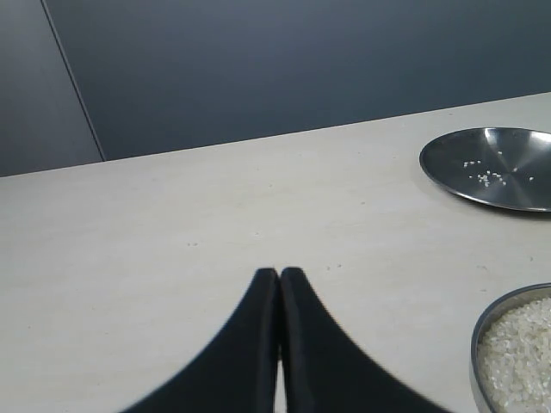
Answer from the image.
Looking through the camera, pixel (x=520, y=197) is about 0.457 m away.
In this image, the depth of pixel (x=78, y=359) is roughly 0.348 m.
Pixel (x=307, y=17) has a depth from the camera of 0.825 m.
